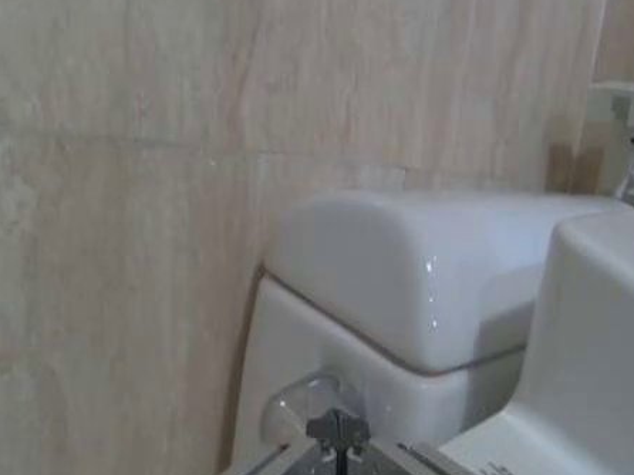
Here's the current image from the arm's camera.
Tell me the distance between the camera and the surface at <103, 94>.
27.4 centimeters.
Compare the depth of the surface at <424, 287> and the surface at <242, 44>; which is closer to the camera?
The surface at <424, 287>.
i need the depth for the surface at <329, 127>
40.1 centimeters.
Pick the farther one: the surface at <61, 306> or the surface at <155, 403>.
The surface at <155, 403>.
